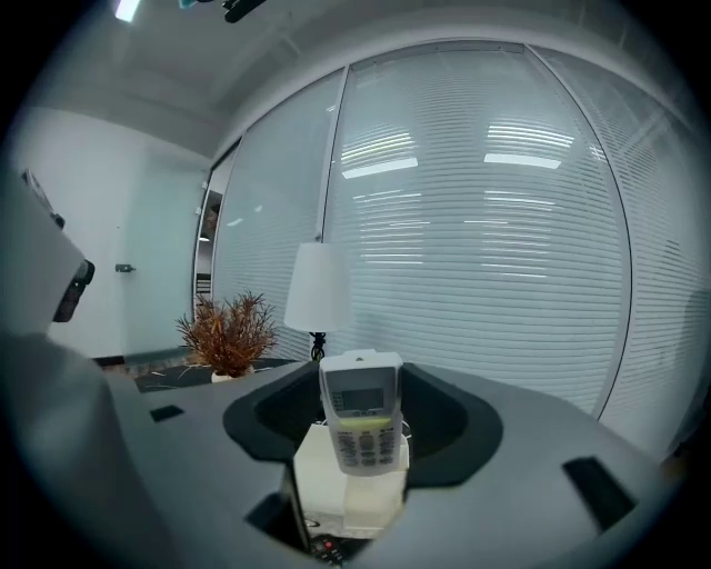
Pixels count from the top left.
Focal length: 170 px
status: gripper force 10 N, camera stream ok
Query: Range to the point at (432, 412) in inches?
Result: 2.4 inches
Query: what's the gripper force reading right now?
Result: 10 N
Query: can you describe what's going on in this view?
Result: it's a fisheye view of an indoor room, with the gripper holding up a pale handheld device with a screen and buttons. behind it are a lamp and a potted plant with reddish-brown leaves. big glass panels with closed blinds fill most of the background, and ceiling lights reflect in them.
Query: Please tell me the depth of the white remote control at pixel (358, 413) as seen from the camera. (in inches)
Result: 3.6 inches
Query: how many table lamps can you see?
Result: just one
